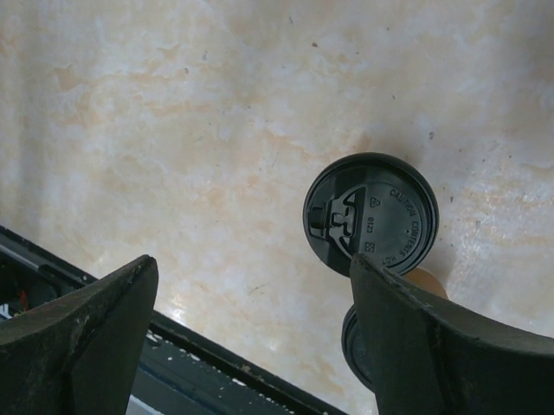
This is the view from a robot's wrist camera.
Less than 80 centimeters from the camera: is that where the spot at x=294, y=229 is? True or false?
True
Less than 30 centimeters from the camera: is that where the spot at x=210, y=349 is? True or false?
False
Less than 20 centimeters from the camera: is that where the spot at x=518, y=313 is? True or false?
False
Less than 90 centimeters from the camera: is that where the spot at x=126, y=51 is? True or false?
True
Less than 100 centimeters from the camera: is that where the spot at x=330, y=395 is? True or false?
True
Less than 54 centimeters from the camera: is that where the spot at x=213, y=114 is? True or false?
True
